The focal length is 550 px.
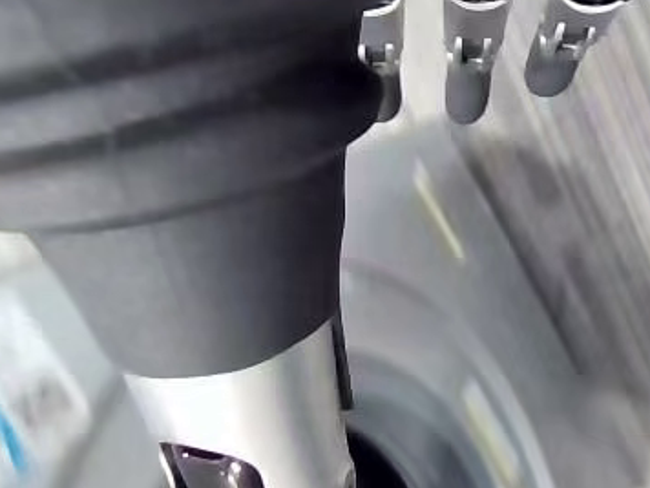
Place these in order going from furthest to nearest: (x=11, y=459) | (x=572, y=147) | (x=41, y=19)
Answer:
1. (x=572, y=147)
2. (x=11, y=459)
3. (x=41, y=19)

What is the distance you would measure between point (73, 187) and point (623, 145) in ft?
1.922

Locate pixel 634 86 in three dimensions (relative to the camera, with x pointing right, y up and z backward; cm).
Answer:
(29.8, 15.2, -51.1)

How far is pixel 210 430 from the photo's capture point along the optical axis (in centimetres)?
6.7

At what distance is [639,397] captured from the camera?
2.050 ft

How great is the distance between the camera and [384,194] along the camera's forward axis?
1.576 feet

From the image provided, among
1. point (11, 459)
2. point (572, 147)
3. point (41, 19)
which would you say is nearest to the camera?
point (41, 19)

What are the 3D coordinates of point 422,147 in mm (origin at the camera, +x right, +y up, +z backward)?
(103, 102, -573)

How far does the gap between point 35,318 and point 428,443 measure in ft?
0.933

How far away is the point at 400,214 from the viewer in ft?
1.596

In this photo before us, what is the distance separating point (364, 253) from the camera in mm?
429

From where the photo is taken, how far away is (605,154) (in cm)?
54.6

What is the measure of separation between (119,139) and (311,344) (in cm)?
3.2

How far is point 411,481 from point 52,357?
27.2 cm

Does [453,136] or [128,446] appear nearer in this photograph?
[128,446]

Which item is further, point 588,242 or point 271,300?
point 588,242

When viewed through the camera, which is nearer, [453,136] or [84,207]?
[84,207]

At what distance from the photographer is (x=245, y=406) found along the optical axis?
6.6cm

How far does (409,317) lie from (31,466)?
276 mm

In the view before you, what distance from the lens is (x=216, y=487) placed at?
0.229 feet

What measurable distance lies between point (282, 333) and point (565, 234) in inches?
23.62

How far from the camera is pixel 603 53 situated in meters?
0.515

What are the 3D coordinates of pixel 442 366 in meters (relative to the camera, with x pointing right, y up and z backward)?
(0.096, -0.099, -0.443)
